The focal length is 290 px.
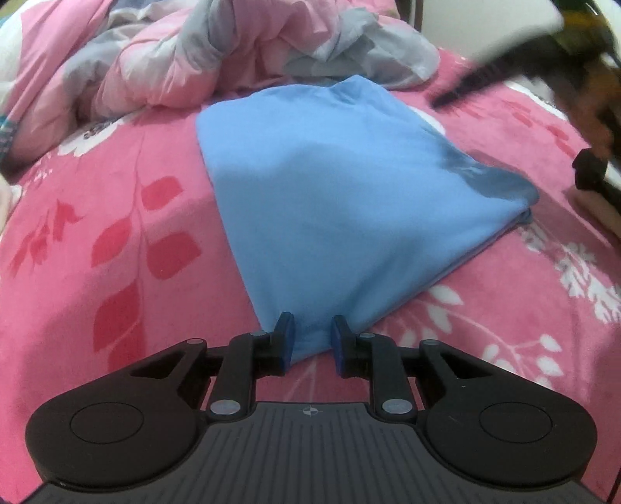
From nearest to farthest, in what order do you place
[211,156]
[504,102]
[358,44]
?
[211,156], [358,44], [504,102]

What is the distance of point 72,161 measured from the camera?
1.134 ft

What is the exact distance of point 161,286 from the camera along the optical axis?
19.0 centimetres

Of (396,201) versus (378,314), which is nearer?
(378,314)

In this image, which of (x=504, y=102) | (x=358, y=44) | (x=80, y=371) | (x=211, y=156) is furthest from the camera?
(x=504, y=102)

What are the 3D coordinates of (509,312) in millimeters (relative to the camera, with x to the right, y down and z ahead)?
(134, 39, 161)

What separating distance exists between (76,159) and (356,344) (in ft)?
1.669

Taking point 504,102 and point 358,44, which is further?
point 504,102

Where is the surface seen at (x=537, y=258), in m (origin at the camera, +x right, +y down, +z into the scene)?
(0.184, 0.003, 0.184)

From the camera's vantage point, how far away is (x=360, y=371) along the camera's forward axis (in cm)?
9.7

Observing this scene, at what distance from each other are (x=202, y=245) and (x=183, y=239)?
0.066 feet

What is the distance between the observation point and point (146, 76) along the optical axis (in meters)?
0.302

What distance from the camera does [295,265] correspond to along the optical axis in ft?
0.570

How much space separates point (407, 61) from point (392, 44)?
3.6 centimetres

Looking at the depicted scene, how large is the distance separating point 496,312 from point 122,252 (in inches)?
11.47

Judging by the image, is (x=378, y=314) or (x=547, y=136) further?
(x=547, y=136)

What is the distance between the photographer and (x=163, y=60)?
29.2 centimetres

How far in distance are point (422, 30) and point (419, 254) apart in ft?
6.299

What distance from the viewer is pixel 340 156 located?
0.750ft

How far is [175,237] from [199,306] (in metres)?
0.072

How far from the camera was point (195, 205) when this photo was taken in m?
0.240

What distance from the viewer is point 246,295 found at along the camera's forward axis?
7.25 inches

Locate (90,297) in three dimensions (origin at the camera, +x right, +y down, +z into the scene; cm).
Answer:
(-17.9, 3.5, 18.3)
